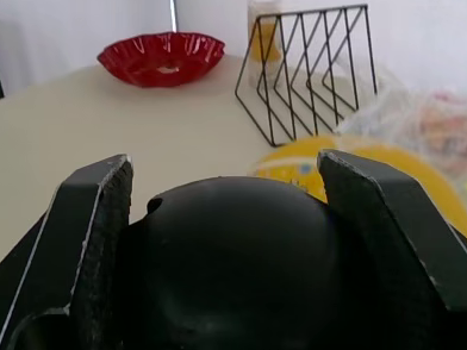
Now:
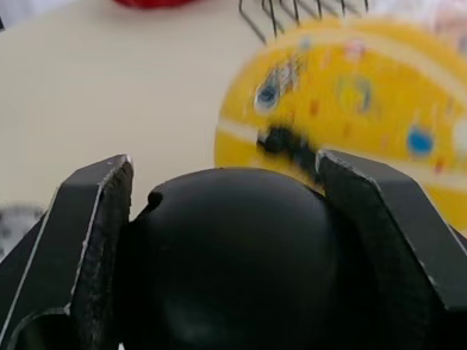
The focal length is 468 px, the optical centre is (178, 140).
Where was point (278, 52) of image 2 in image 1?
[279, 164]
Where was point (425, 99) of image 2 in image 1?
hidden
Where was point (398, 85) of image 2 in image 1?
hidden
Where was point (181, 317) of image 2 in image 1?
on the gripper
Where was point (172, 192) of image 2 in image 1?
on the gripper
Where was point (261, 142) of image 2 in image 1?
hidden
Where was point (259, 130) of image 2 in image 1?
hidden
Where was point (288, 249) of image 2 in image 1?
on the gripper
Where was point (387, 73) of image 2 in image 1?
hidden
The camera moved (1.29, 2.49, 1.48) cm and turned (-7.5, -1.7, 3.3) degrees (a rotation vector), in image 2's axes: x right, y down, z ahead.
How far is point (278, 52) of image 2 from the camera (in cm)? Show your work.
Same point in image 1: (279, 164)
Lens distortion: small
Without the rotation = (279, 164) rotated by (7.5, 1.7, -3.3) degrees = (293, 96)
Parallax in y = 96 - 52 = 44 px
Pixels from centre = 96 - 140 = -44 px
Depth = (focal length × move down - pixels from centre × move ahead) / parallax = (468 × 2.49 - (-44) × 1.48) / 44 = (1165.32 - (-65.12)) / 44 = 1230.44 / 44 = 28.0 cm
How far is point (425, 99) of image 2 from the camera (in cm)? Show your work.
Same point in image 1: hidden, so can't triangulate
Estimated depth ≈ 23.2 cm
